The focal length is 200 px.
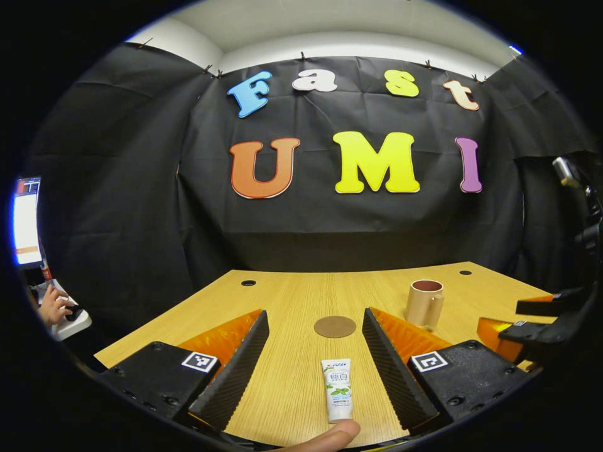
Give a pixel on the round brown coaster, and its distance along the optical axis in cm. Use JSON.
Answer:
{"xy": [335, 326], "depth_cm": 37.0}

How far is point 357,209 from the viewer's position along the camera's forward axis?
0.729 meters

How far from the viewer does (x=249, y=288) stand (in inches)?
23.66

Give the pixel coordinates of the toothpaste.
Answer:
(338, 389)

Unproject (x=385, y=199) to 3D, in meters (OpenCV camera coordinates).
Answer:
(0.319, -0.115, 0.716)

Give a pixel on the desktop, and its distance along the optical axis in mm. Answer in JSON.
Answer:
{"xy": [297, 301], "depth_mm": 507}

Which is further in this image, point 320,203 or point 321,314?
point 320,203

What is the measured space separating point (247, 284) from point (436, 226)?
2.514 ft

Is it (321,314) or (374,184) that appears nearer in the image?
(321,314)

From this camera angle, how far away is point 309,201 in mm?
748

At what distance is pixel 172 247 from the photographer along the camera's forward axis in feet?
2.280

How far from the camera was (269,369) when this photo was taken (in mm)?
241

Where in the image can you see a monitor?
[26,221]

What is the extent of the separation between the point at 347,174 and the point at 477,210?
2.006ft

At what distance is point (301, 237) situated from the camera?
0.753 m

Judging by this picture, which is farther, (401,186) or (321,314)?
(401,186)

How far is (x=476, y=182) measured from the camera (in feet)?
1.999

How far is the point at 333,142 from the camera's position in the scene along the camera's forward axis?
739mm

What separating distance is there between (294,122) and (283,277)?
0.716m

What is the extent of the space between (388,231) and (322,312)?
0.447 meters

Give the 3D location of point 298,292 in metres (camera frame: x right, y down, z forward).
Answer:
(-0.013, 0.226, 0.568)

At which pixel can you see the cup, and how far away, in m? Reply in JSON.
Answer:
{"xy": [424, 303], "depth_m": 0.311}
